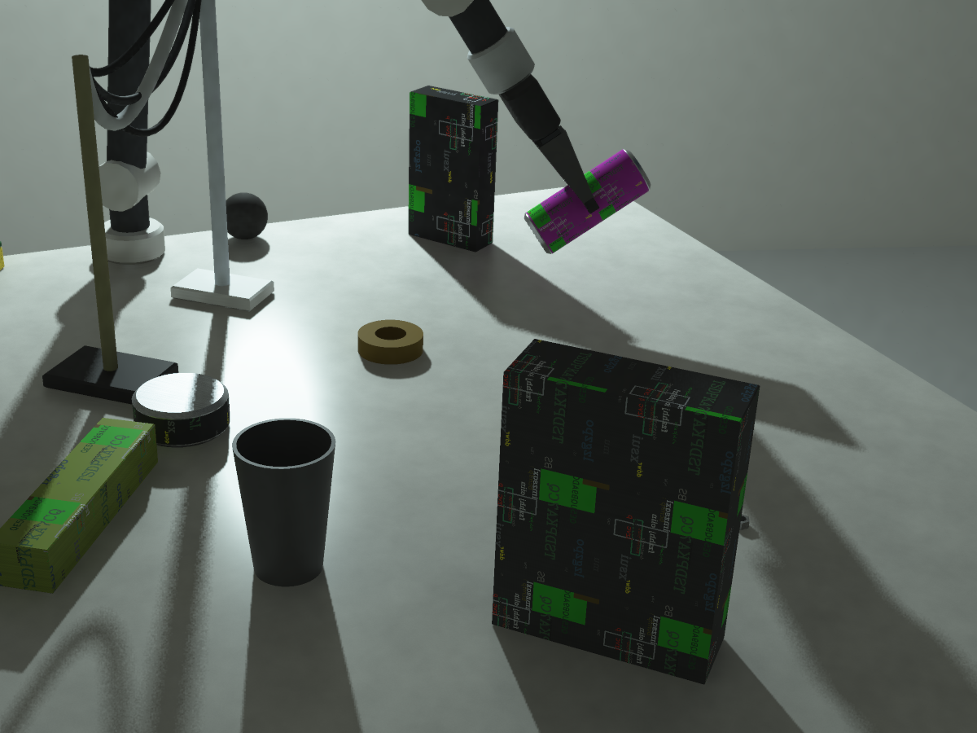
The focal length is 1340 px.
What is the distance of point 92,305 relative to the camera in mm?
1446

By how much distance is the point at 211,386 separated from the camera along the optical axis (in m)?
1.214

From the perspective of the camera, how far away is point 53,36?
12.011 ft

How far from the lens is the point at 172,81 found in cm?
376.3

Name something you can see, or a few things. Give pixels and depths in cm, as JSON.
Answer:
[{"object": "can", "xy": [183, 408], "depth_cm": 117.5}]

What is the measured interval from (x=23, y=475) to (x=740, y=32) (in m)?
3.213

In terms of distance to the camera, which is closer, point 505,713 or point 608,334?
point 505,713

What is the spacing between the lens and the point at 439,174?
161.3cm

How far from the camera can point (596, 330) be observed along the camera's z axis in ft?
4.717

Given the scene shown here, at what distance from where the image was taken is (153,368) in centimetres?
128.6

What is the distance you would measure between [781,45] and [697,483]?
132.43 inches

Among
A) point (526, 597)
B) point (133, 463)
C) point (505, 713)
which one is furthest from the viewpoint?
point (133, 463)

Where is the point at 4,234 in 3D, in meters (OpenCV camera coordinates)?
(-1.402, -0.381, 3.887)

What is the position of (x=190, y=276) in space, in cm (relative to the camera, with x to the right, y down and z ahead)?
(-33.0, -10.0, 149.0)

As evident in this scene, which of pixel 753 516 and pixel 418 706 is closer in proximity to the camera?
pixel 418 706

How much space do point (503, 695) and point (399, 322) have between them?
0.564 metres

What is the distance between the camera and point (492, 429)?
1.234 metres

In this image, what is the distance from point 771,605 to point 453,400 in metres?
0.397
